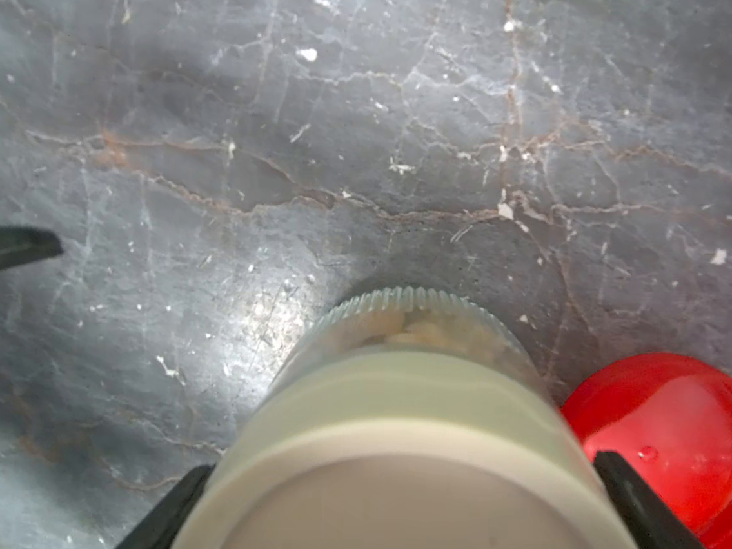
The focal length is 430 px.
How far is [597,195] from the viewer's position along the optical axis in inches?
4.84

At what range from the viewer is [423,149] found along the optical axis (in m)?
0.13

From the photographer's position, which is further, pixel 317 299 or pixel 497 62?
pixel 317 299

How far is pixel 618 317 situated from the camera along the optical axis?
129 millimetres

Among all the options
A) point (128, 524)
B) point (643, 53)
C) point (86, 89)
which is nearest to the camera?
point (643, 53)

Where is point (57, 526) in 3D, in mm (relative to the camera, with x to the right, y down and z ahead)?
(-110, 84, 168)

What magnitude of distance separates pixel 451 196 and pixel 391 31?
1.86 inches

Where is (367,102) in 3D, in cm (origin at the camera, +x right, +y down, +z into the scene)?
(0.1, -4.7, 12.6)

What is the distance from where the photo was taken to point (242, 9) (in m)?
0.12

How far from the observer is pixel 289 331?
0.14m

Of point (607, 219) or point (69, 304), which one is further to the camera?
point (69, 304)

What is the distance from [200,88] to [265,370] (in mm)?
84

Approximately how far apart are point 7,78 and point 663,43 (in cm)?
19.4

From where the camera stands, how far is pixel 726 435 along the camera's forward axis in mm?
117

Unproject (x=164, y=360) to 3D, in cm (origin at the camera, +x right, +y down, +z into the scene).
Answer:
(-6.6, 2.6, 15.0)

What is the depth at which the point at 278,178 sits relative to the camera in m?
0.13

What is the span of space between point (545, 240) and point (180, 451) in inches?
5.41

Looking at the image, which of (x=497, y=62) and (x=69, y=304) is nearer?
(x=497, y=62)

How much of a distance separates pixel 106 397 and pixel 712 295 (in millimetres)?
197

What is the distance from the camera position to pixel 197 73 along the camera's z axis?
0.428 feet

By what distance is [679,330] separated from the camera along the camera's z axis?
127 mm

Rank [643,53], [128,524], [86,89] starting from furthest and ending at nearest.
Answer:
[128,524] → [86,89] → [643,53]

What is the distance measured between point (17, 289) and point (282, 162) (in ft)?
0.32
